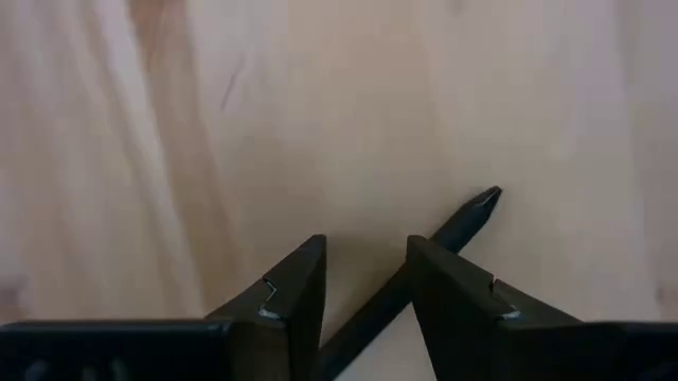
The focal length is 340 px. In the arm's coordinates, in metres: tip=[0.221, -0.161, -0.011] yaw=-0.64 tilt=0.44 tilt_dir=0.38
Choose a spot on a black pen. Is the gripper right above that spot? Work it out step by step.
Black pen: pixel (465, 216)
Spot straight below the gripper: (363, 248)
Offset right in the image ≈ 0.035 m
Offset up in the image ≈ 0.011 m
Image right, in the arm's axes = (cos(yaw), sin(yaw)) = (cos(-0.64), sin(-0.64)) = (0.802, -0.597)
Image up, in the arm's axes = (-sin(yaw), cos(yaw)) = (0.597, 0.802)
Move = offset right × image right + offset up × image up = 0.035 × (0.802, -0.597) + 0.011 × (0.597, 0.802) = (0.035, -0.012) m
Target = tip + move = (0.221, -0.161) + (0.035, -0.012) = (0.256, -0.173) m
Length of the move = √(0.035² + (-0.012)²) = 0.037 m
Lined up (within 0.02 m)? 0.037 ≥ 0.02, so no
